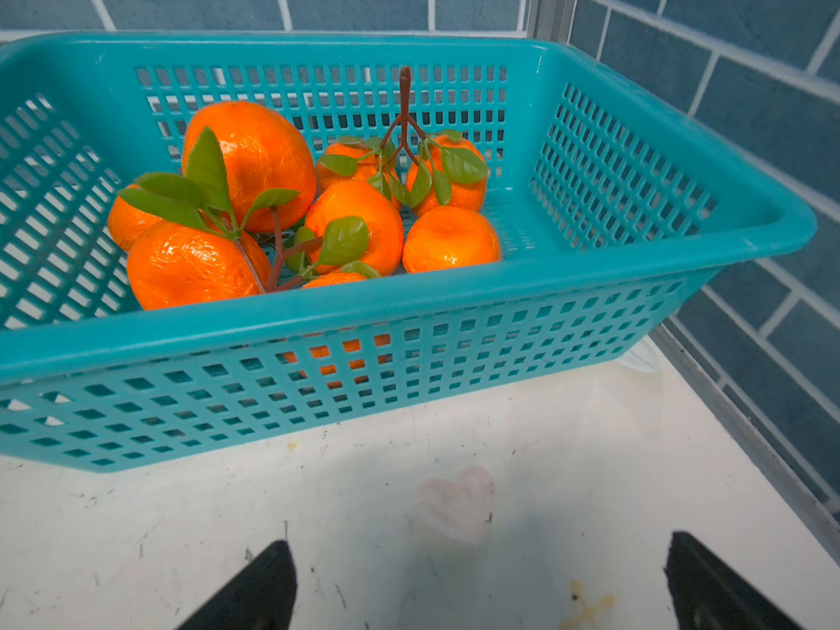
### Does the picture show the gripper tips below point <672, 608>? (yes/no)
No.

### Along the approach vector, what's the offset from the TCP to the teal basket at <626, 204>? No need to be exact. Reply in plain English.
191 millimetres.

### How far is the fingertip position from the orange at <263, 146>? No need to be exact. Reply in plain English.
roughly 218 millimetres

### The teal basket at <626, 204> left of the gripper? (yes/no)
no

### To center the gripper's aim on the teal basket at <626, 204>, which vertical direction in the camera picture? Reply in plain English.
Go up to aim at the teal basket at <626, 204>.

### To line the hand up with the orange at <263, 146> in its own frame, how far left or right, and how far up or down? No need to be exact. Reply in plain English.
In the tool frame, pointing the fingers straight at the orange at <263, 146> calls for a shift of 116 millimetres to the left and 83 millimetres up.

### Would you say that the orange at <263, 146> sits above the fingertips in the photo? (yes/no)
Yes.

